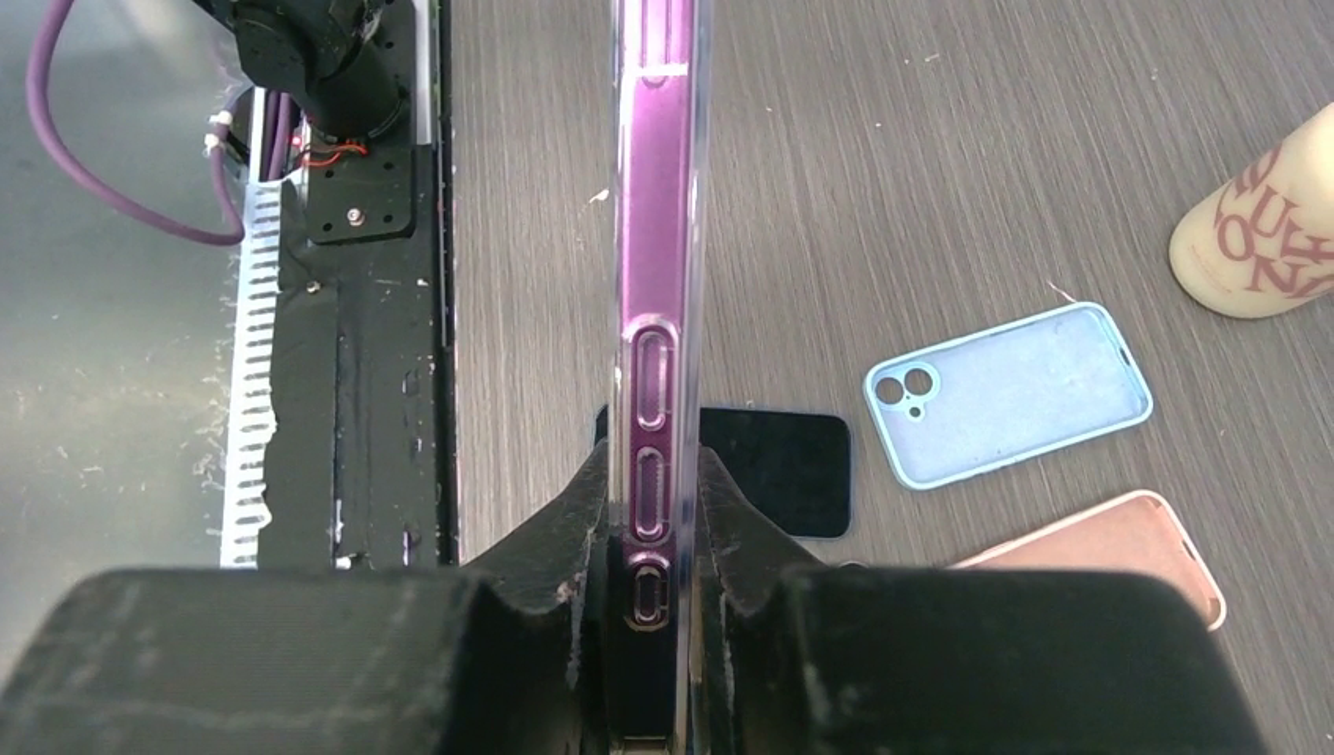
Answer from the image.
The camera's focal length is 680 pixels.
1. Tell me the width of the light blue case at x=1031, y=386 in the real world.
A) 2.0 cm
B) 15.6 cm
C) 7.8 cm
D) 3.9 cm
C
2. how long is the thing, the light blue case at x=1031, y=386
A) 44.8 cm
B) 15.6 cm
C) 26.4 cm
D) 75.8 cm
B
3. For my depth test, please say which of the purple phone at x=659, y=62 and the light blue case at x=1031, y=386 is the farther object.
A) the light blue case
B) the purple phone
A
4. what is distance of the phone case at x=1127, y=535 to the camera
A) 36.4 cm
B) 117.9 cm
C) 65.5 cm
A
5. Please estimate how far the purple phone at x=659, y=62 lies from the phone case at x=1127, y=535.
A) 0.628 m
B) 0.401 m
B
